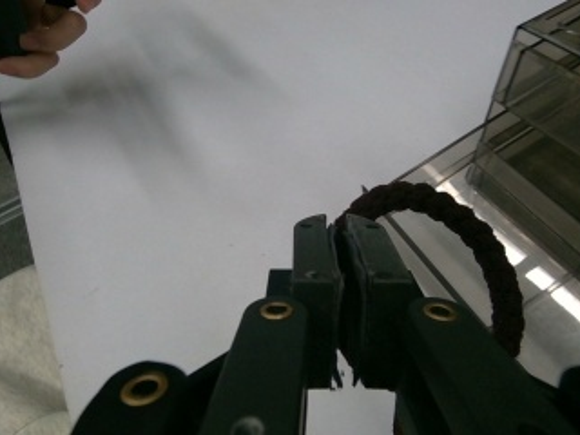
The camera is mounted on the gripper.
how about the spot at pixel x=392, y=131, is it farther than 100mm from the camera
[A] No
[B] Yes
B
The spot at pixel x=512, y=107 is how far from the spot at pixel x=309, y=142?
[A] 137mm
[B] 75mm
A
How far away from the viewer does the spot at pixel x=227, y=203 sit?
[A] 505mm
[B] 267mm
B
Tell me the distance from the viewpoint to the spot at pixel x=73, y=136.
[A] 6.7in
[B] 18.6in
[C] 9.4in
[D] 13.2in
D
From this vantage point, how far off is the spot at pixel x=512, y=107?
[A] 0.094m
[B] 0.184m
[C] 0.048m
B
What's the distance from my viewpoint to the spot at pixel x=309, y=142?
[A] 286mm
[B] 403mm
A
